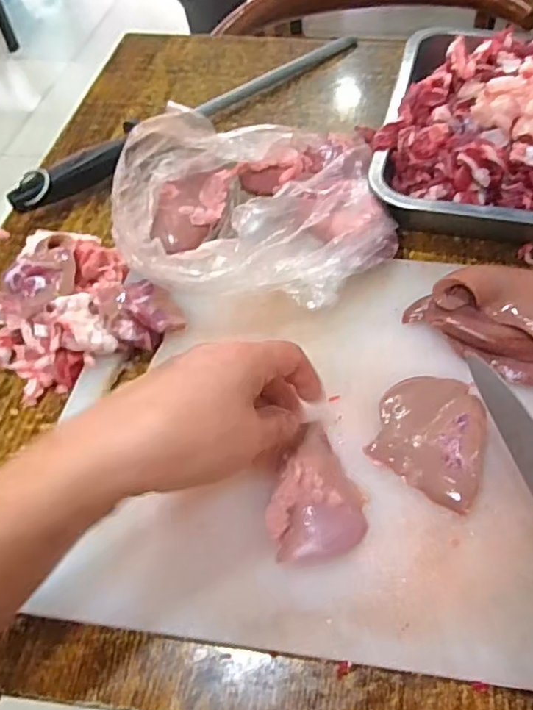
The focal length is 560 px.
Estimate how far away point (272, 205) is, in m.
0.39
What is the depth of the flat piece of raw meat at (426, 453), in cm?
35.3
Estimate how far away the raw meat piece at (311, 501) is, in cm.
33.0
